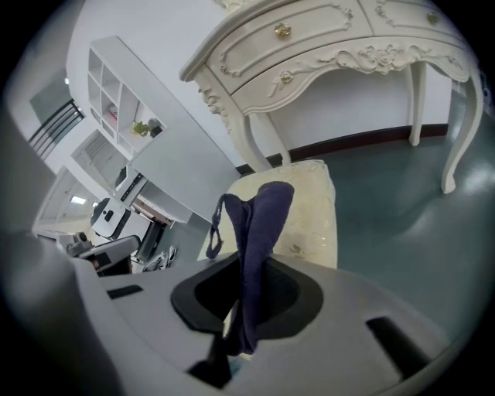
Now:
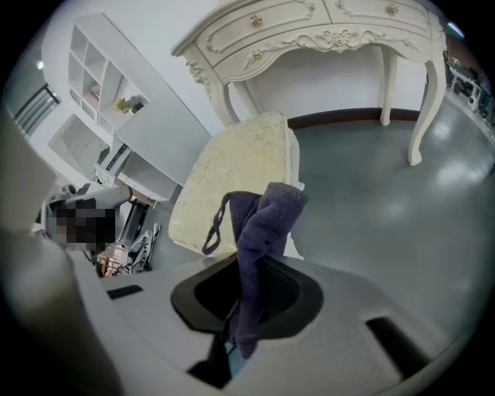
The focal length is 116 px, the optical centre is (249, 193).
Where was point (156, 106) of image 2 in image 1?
[175, 132]
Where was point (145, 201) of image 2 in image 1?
[163, 220]
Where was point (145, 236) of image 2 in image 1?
[161, 257]
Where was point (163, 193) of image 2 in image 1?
[180, 216]
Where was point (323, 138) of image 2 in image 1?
[353, 166]
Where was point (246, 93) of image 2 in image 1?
[269, 121]
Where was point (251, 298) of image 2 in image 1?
on the gripper
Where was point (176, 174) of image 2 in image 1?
[194, 204]
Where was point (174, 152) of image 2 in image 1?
[192, 181]
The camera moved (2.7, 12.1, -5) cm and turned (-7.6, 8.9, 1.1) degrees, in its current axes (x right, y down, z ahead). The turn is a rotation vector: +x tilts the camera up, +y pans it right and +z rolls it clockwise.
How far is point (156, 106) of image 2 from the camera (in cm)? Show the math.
Same point in image 1: (175, 132)
Lens distortion: too large to triangulate
Estimated depth ~ 57.4 cm
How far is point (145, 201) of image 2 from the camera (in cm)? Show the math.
Same point in image 1: (163, 220)
Lens distortion: too large to triangulate
Estimated depth ~ 133.4 cm
